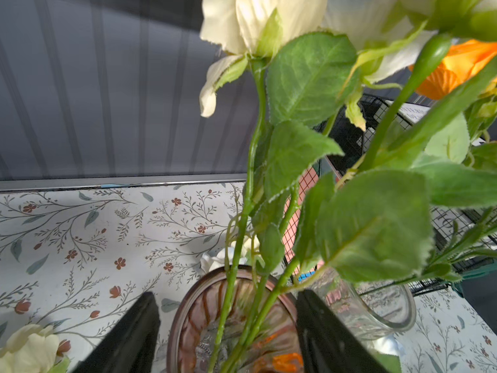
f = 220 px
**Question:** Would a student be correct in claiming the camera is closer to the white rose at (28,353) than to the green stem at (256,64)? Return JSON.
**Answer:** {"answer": "no"}

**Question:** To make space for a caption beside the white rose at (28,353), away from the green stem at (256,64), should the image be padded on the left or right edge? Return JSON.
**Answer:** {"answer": "left"}

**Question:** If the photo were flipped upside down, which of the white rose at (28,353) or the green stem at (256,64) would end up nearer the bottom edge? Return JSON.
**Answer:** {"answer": "the green stem"}

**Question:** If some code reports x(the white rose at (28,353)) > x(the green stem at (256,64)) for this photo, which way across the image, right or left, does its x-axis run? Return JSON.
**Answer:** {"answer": "left"}

